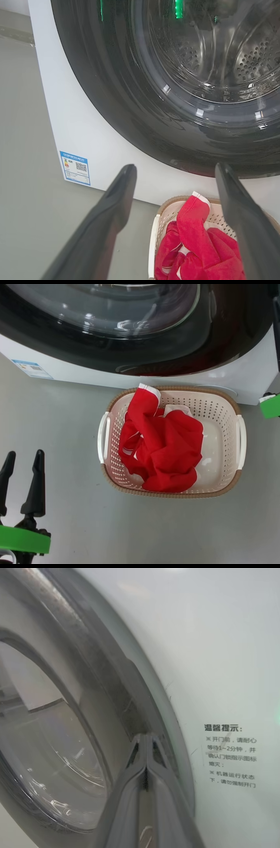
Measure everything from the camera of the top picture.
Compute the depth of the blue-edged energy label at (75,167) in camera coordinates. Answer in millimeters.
The depth is 563 millimeters.
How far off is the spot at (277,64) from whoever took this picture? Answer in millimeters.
I'd say 295 millimeters.
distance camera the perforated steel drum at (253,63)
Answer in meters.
Estimated at 0.314 meters.
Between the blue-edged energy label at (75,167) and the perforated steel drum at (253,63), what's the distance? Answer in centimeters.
48.3 centimeters or so.
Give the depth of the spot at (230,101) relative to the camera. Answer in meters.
Its depth is about 0.349 meters.
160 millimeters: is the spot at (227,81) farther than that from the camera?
yes
